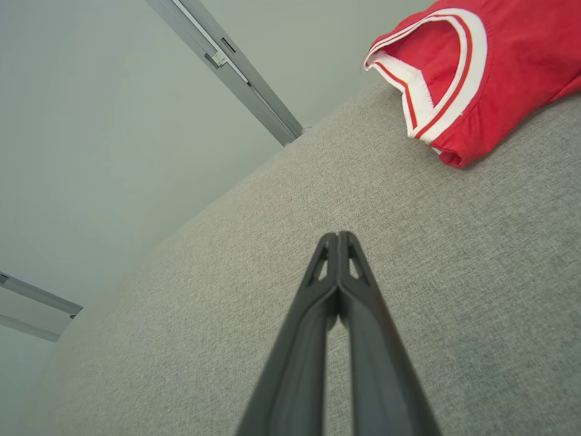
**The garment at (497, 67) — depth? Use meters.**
0.178 meters.

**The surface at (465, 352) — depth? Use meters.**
0.136 meters.

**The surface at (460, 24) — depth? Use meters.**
0.200 meters.

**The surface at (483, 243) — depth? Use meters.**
0.157 meters.

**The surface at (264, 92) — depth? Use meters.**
0.687 meters.

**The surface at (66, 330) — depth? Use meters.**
0.585 meters.

